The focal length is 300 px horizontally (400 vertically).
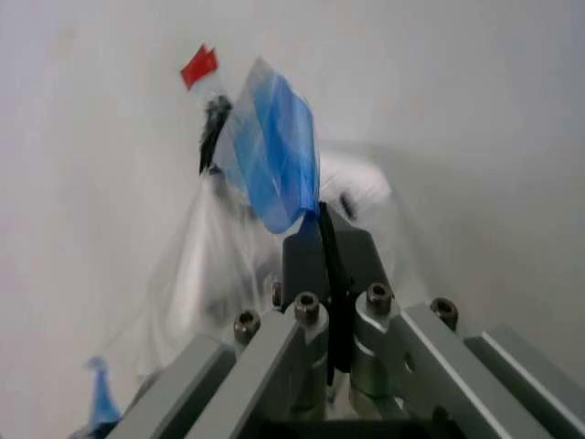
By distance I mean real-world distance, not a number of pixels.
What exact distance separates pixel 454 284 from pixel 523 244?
7.6 centimetres

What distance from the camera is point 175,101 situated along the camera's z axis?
1.436ft

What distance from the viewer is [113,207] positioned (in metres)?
0.50

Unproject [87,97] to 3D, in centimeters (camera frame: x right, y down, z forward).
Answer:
(-33.7, -15.4, 48.8)

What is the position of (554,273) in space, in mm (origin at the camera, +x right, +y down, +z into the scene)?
(283, 42, 314)

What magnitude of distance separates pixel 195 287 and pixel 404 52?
35.2cm

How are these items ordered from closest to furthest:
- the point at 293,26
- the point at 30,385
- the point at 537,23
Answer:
the point at 537,23, the point at 293,26, the point at 30,385

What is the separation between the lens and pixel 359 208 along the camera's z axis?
322 mm

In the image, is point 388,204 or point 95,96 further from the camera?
point 95,96

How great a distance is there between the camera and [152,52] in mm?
440

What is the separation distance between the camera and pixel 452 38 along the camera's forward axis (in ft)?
1.05

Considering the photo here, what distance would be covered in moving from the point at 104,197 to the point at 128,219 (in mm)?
56

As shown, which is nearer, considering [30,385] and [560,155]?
[560,155]

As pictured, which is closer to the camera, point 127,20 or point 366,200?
point 366,200

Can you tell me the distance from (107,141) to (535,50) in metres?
0.58

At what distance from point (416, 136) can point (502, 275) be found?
0.15m

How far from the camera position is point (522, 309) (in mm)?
327

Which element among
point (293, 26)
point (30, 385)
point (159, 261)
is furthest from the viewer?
point (30, 385)

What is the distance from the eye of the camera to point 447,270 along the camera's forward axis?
34.6 centimetres

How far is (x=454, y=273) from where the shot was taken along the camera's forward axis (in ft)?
1.13

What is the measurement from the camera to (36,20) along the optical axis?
0.51 meters

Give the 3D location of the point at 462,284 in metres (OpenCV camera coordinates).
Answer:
(0.201, 0.056, 0.343)

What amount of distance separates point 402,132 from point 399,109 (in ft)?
0.07
